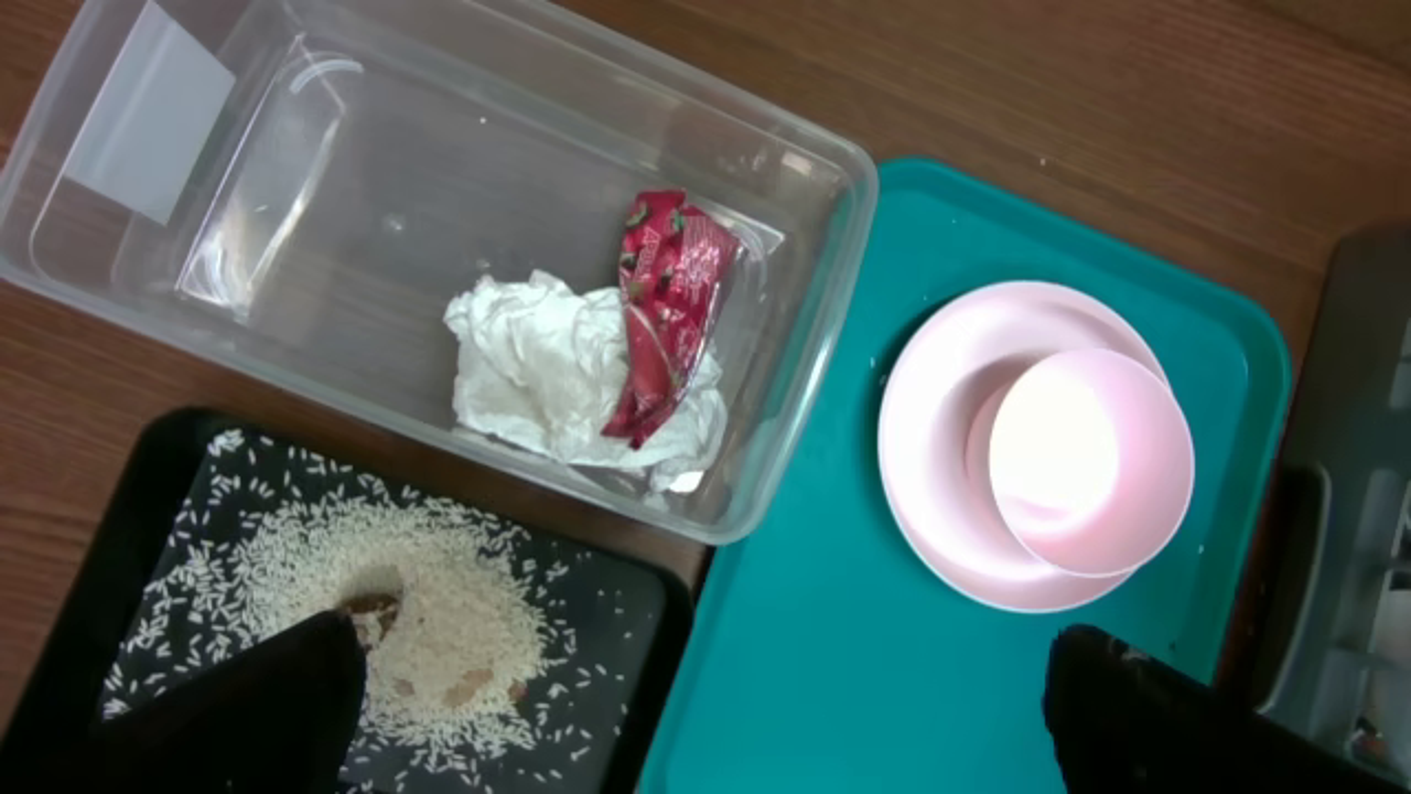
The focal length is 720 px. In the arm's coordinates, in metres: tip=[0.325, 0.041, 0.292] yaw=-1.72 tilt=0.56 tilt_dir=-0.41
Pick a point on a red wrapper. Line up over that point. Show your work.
Red wrapper: at (677, 245)
Spot straight below the gripper: (622, 517)
Offset right in the image ≈ 0.027 m
Offset up in the image ≈ 0.132 m
Image right, in the arm's axes = (cos(yaw), sin(yaw)) = (cos(-1.72), sin(-1.72)) = (-0.149, -0.989)
Image up, in the arm's axes = (-sin(yaw), cos(yaw)) = (0.989, -0.149)
Move = offset right × image right + offset up × image up = 0.027 × (-0.149, -0.989) + 0.132 × (0.989, -0.149) = (0.127, -0.046) m
New position = tip + move = (0.325, 0.041) + (0.127, -0.046) = (0.452, -0.005) m
Distance to move = √(0.127² + (-0.046)²) = 0.135 m
Lined up to begin with (within 0.02 m)? 0.135 ≥ 0.02, so no
